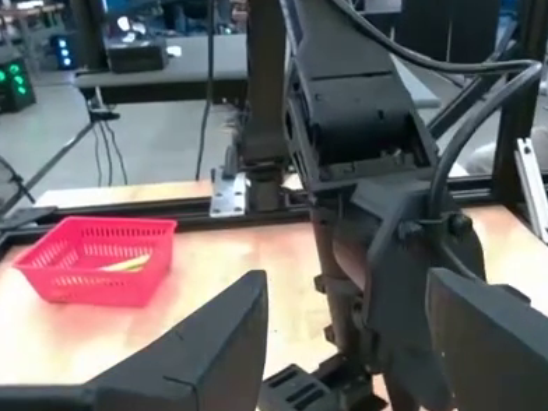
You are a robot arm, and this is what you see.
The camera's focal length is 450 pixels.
[request] depth of the red basket at column 90, row 243
Report lengths in centimetres. Tell me briefly.
[reply] Roughly 58.9cm.
[request] Does the red basket at column 90, row 243 surpass 8cm in width?
[reply] Yes.
